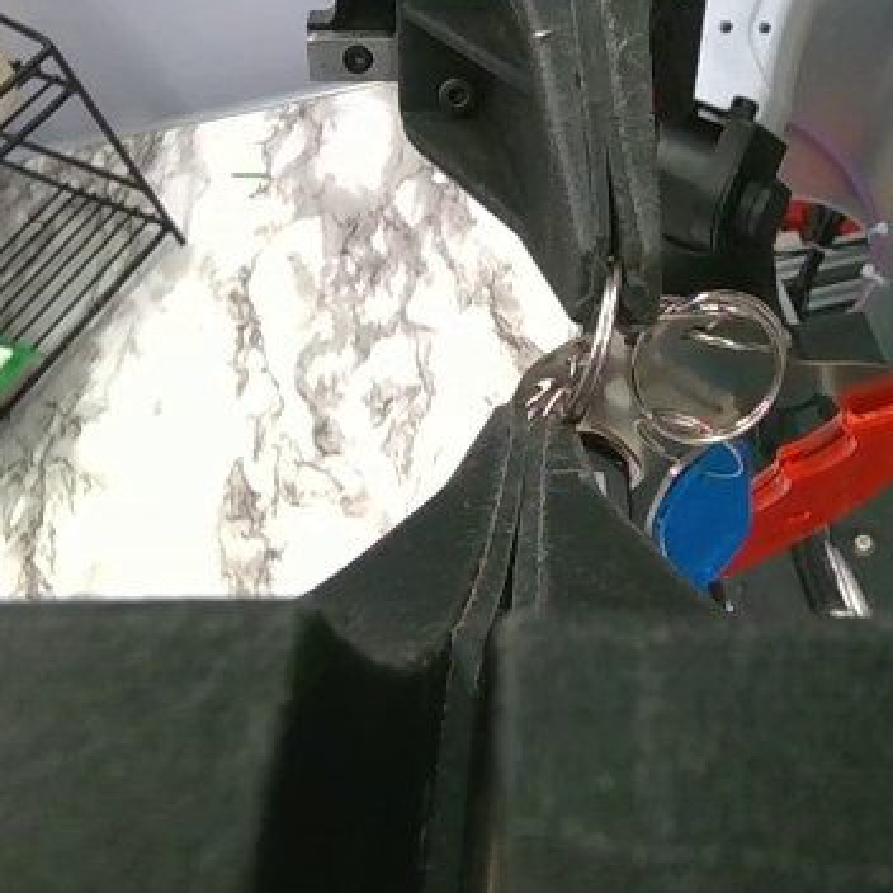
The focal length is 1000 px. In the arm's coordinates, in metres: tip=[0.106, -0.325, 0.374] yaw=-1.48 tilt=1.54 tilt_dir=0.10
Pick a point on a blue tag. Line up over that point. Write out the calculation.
Blue tag: at (711, 511)
Spot straight below the gripper: (661, 858)
Offset right in the picture ~ 0.027 m
Offset up in the picture ~ -0.004 m
Picture right, in the arm's axes = (cos(yaw), sin(yaw)) = (cos(-1.48), sin(-1.48)) = (0.091, -0.996)
Picture up, in the arm's axes = (-sin(yaw), cos(yaw)) = (0.996, 0.091)
Move = offset right * picture right + offset up * picture up = 0.027 * (0.091, -0.996) + (-0.004) * (0.996, 0.091) = (-0.002, -0.027) m
Target = tip + move = (0.106, -0.325) + (-0.002, -0.027) = (0.104, -0.352) m
Distance to move = sqrt((-0.002)**2 + (-0.027)**2) = 0.027 m
Lined up to begin with (within 0.02 m)? 0.027 >= 0.02, so no
